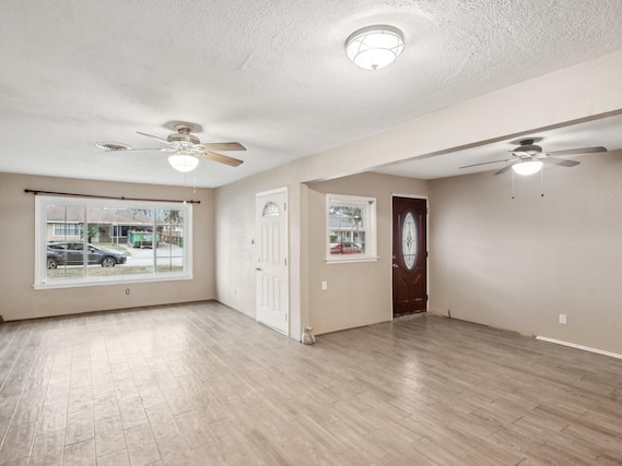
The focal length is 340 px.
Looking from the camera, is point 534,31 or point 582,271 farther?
point 582,271

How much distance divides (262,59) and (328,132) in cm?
152

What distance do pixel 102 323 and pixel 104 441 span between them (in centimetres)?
367

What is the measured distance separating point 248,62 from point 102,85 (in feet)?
3.65

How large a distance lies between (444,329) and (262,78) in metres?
4.73

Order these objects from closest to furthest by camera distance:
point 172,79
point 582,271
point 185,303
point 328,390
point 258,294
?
point 172,79, point 328,390, point 582,271, point 258,294, point 185,303

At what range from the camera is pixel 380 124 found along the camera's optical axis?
3.20 meters

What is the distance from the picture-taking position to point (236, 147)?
293 cm

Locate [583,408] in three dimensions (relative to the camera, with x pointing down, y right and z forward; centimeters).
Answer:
(151, 233, 293)

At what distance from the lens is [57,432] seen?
253cm

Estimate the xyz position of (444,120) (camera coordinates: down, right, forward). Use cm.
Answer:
(-93, 110, 281)

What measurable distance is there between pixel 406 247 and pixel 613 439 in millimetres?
3932

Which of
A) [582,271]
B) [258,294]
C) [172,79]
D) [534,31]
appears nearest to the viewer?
[534,31]

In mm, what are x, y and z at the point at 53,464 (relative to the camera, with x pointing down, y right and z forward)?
(1516, -1688, 2173)

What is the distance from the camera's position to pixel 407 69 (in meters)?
2.14

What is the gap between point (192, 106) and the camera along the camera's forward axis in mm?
2713

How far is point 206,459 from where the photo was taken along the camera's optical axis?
2.23m

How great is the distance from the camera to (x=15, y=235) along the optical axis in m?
5.59

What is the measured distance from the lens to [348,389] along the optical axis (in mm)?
3273

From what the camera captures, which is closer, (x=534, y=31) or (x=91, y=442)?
(x=534, y=31)

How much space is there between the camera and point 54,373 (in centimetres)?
358

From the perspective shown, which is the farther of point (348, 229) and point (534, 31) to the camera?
point (348, 229)

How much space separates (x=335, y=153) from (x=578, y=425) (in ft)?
11.0
